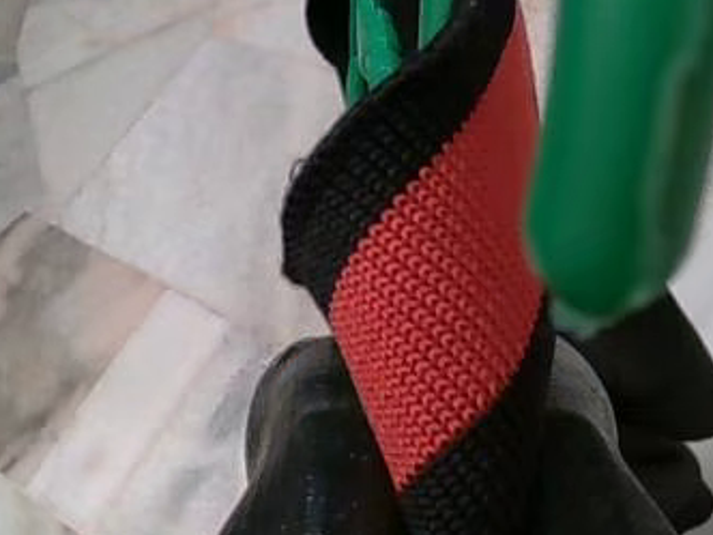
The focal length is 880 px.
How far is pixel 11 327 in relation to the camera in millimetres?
1137

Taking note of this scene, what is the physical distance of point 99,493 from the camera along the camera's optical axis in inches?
39.33

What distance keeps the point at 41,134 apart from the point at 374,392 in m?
1.270

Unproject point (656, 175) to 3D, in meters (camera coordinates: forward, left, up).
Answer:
(0.070, -0.024, 0.007)

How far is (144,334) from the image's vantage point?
1.048m

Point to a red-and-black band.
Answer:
(434,304)

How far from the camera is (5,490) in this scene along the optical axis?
1056 millimetres

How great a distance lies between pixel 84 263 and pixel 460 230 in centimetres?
112.1

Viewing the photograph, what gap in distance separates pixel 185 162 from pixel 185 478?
0.400 meters

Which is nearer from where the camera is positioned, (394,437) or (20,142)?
(394,437)

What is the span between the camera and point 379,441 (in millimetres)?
60

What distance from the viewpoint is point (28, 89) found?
50.22 inches

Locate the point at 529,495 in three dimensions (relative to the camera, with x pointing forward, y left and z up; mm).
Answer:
(60, -12, -16)

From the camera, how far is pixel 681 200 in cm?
7.0

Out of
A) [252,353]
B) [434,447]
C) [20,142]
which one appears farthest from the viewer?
[20,142]

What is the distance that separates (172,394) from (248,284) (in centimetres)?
15.5

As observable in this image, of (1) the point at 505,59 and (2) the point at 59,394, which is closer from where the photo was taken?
(1) the point at 505,59

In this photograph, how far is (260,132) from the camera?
1083 millimetres
